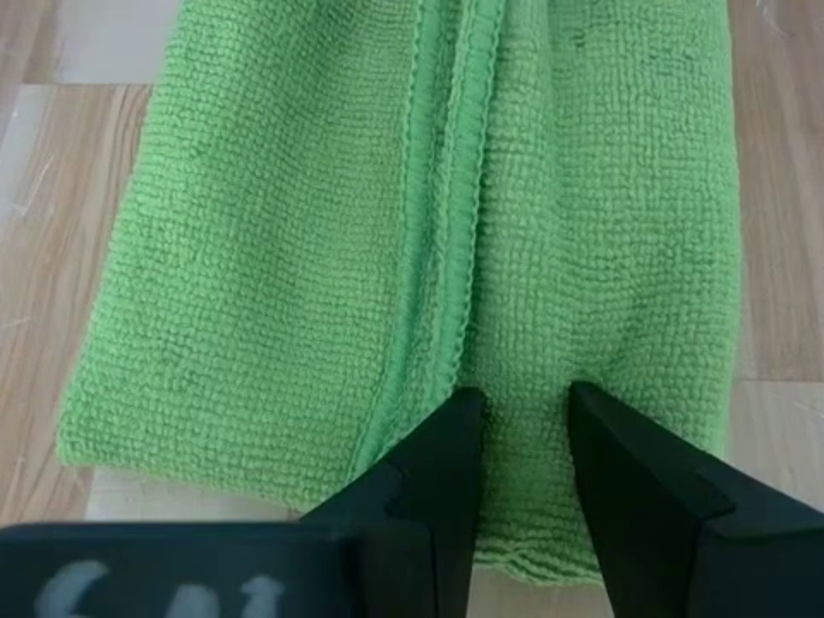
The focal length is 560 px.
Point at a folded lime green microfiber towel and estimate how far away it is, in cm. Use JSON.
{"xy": [433, 242], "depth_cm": 10.8}
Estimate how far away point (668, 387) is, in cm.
9.9
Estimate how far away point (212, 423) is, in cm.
10.3
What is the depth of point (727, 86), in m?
0.109
